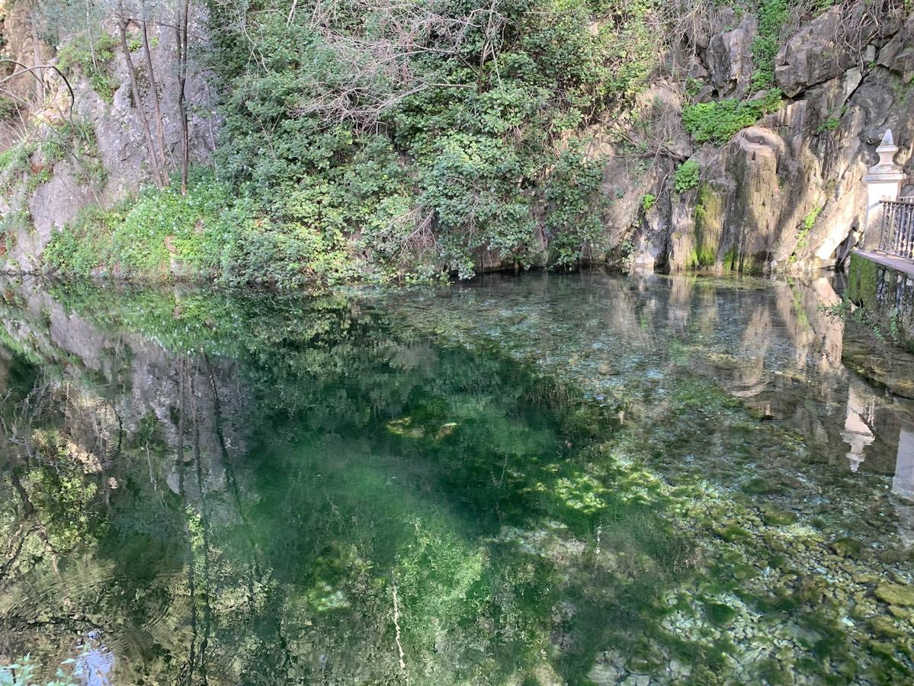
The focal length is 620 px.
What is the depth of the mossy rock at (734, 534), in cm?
410.2
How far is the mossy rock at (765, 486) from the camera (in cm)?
462.1
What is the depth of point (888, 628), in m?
3.22
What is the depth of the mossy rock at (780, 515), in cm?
424.2
